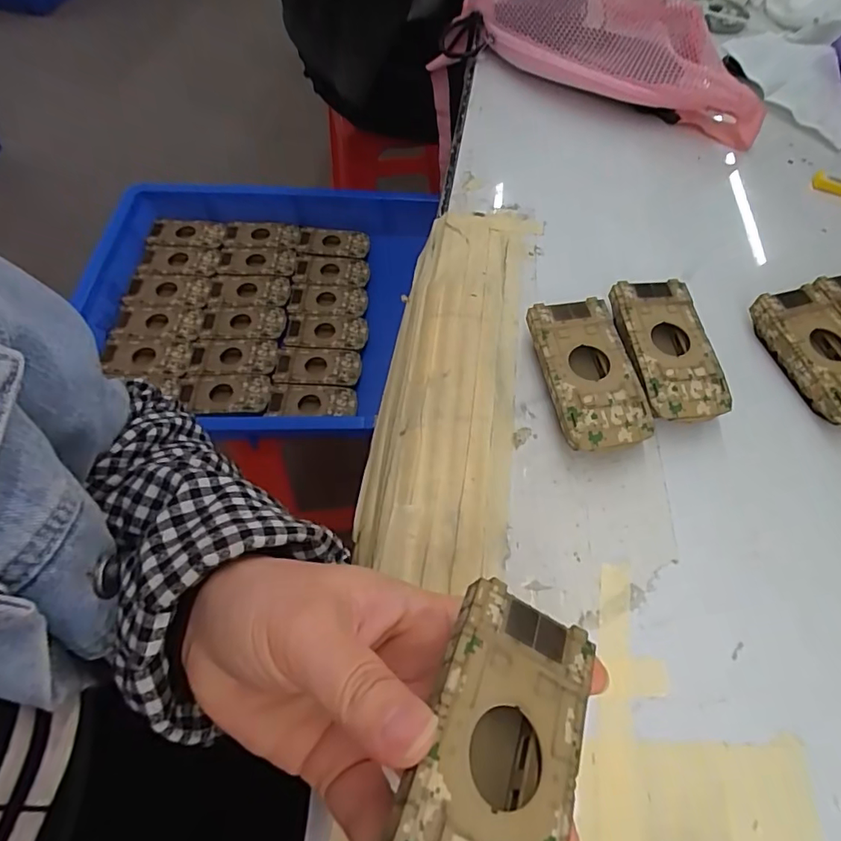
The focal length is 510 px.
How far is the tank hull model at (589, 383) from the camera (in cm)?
30.7
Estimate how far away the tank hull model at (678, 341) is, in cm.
32.2
